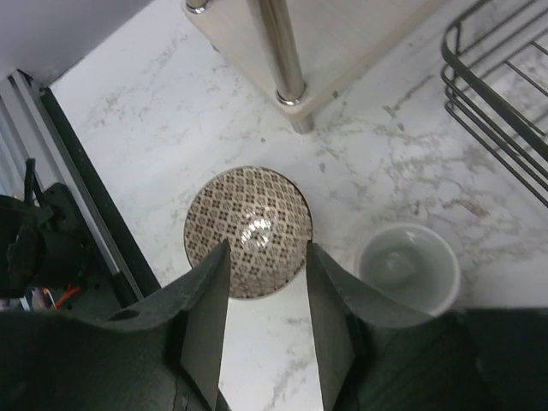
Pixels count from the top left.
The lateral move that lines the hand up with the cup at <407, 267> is 12.7 cm to the right.
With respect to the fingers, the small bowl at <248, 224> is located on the left.
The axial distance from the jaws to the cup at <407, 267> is 7.5 cm.
